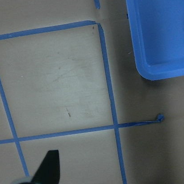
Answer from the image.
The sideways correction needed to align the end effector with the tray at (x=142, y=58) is fifty-six millimetres to the right.
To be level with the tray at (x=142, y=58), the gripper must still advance two hundred sixty-seven millimetres.
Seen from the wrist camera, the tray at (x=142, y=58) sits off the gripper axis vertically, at sixty-five millimetres up.
